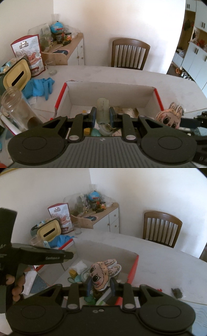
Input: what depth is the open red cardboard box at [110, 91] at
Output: It's 29.0 centimeters away.
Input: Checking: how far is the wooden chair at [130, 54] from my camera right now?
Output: I'd estimate 107.7 centimeters.
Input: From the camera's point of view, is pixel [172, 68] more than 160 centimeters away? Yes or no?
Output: Yes
